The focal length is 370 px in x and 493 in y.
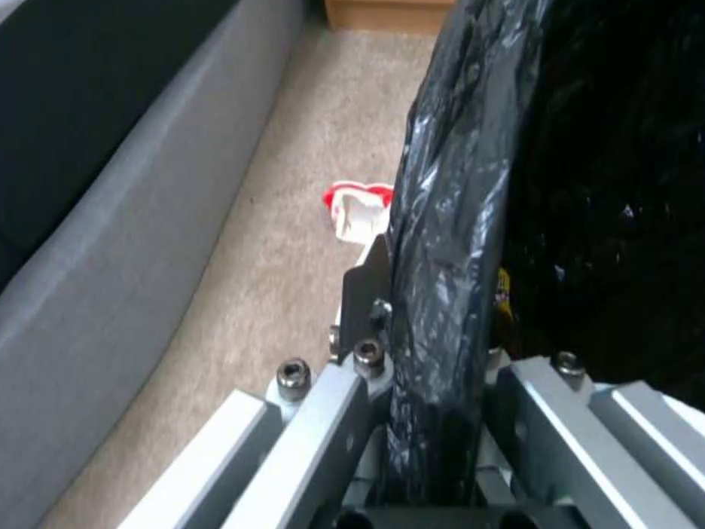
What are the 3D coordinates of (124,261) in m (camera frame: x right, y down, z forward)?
(-0.263, -0.003, 0.422)

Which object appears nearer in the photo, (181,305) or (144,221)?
(144,221)

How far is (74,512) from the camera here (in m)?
0.412

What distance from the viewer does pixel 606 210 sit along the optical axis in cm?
19.3

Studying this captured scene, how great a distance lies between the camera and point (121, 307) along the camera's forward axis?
426mm

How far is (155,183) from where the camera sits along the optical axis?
45.1 centimetres

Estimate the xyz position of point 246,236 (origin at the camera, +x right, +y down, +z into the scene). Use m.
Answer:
(-0.168, -0.033, 0.584)

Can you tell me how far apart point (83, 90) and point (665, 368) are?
0.528 meters

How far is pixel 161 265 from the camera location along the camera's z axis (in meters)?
0.475

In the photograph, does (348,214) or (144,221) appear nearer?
(144,221)

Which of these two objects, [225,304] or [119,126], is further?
[225,304]

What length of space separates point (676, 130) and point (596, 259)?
6.1 cm

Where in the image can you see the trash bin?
[459,180]

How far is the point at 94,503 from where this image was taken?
0.414m

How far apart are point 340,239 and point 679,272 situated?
0.410 meters

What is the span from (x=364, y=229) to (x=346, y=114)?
23.7 centimetres

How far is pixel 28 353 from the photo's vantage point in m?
0.346

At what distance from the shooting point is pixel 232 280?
0.545m
